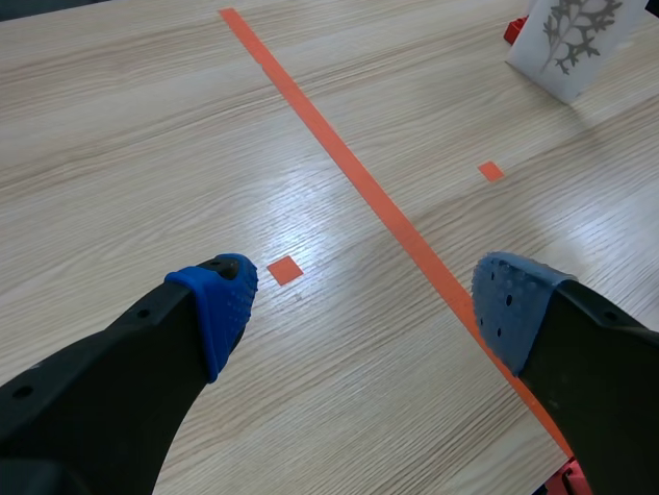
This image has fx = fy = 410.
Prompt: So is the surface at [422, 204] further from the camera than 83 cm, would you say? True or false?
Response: false

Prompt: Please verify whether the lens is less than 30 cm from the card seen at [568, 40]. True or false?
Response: false

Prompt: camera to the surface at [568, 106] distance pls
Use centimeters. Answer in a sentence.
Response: Measured from the camera, the surface at [568, 106] is 42.7 cm away.

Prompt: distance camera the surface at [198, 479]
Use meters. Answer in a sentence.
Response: In this image, the depth of the surface at [198, 479] is roughly 0.238 m.

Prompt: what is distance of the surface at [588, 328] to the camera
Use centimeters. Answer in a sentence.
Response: The surface at [588, 328] sits 8.2 cm from the camera.

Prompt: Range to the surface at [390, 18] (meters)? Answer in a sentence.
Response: The distance between the lens and the surface at [390, 18] is 0.472 m.

